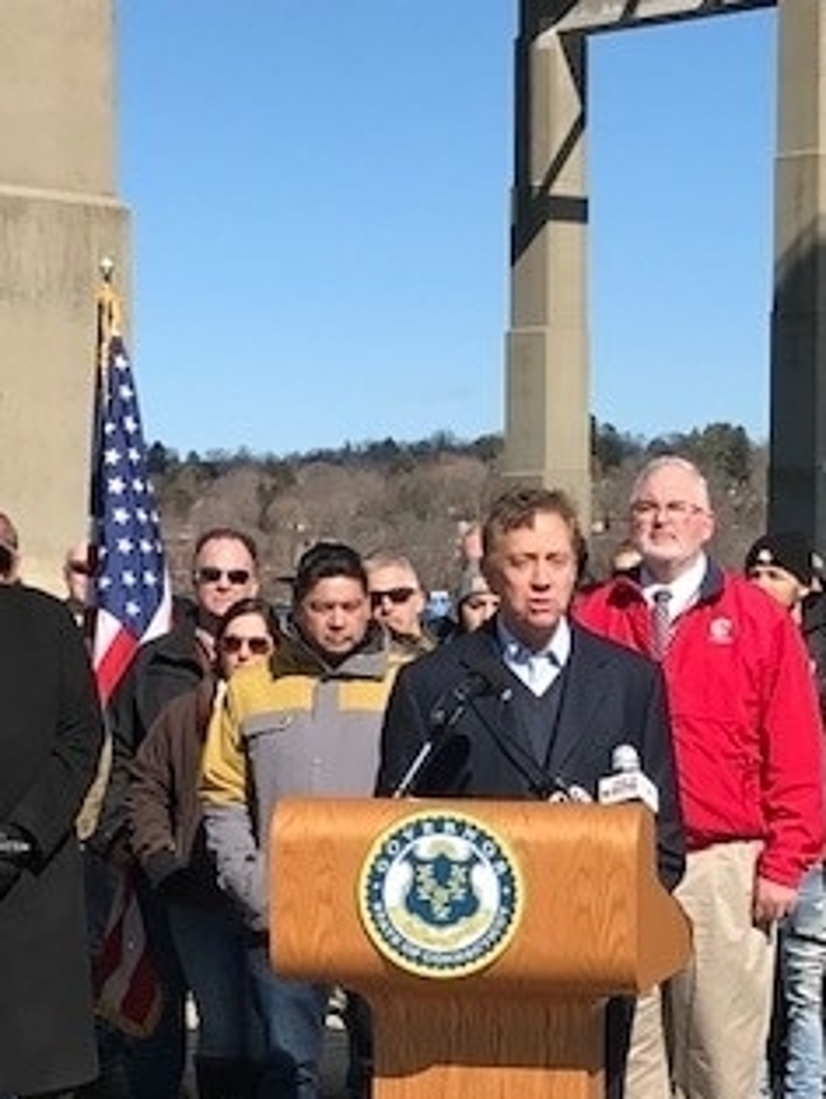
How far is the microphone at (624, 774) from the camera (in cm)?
593.6
